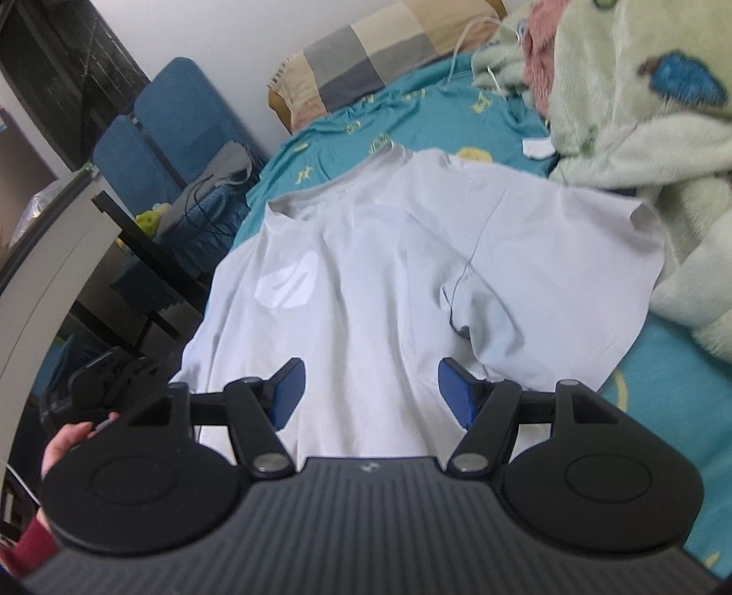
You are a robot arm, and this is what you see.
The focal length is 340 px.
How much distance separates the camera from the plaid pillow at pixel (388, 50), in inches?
29.9 inches from the camera.

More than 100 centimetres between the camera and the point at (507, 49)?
No.

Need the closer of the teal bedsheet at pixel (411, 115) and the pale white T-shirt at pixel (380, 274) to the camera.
The pale white T-shirt is closest.

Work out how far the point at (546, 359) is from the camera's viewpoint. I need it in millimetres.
The point at (546, 359) sits about 197 millimetres away.

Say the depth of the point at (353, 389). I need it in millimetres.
It's roughly 254 millimetres from the lens.

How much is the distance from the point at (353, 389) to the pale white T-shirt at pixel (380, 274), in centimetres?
Close to 11.5 centimetres.

